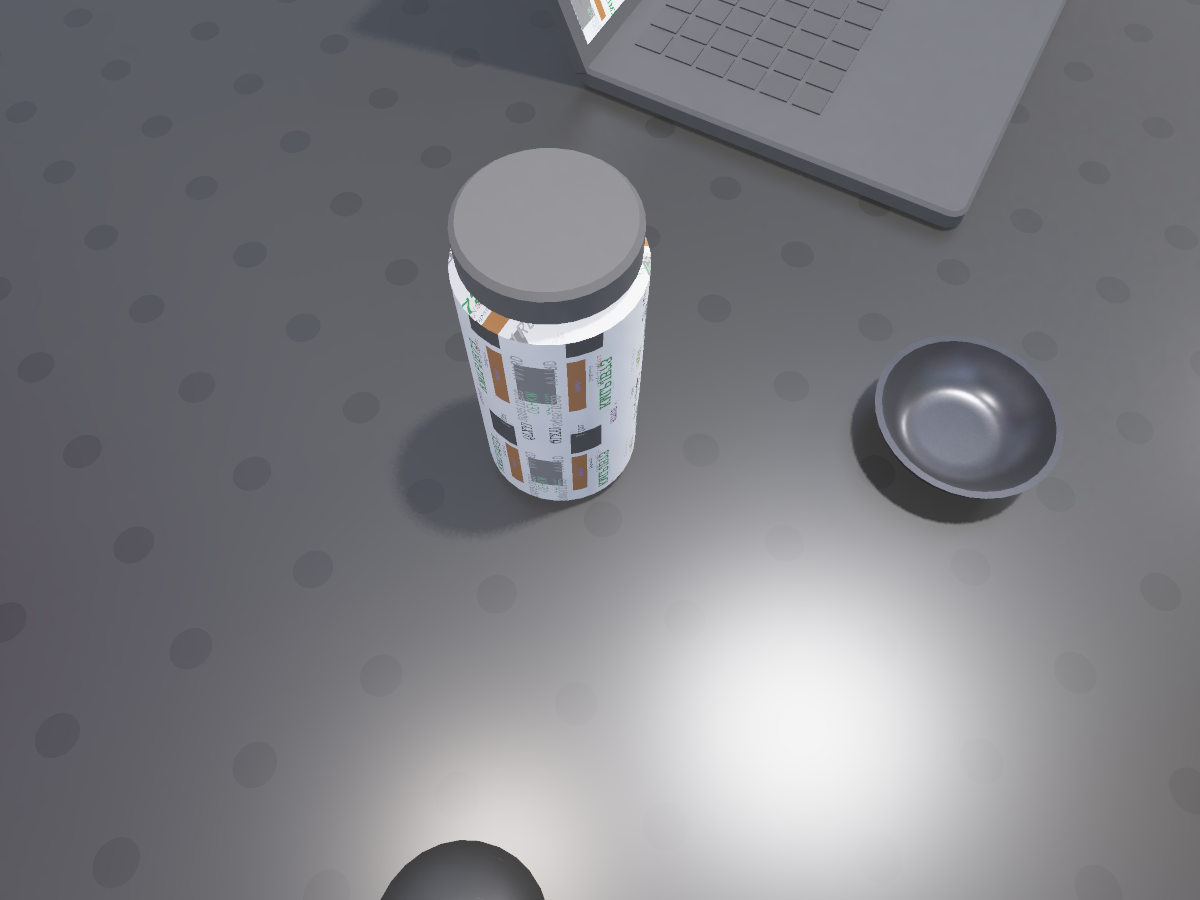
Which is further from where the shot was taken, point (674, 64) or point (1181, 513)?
point (674, 64)

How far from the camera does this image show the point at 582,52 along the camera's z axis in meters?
0.47

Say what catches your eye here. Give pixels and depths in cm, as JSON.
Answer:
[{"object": "jar", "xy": [553, 315], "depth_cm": 24.9}]

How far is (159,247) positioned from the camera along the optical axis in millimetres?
431

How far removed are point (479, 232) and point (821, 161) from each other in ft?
0.85

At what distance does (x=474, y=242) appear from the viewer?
25.0cm

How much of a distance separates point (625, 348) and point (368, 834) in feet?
0.65

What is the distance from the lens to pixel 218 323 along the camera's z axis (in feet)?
1.35

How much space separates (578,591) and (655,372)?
111mm

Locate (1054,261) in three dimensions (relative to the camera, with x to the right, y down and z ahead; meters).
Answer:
(0.227, -0.094, 0.431)

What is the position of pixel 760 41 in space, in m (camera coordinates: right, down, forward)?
(0.090, -0.229, 0.483)

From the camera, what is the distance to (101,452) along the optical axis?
38.0 centimetres

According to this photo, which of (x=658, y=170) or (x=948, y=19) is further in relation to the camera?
(x=948, y=19)

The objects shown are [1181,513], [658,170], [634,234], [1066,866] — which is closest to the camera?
[634,234]

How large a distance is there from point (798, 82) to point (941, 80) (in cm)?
7.8

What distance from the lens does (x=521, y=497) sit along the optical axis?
372 mm

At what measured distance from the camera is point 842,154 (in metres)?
0.45

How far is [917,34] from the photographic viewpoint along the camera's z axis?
0.49 metres
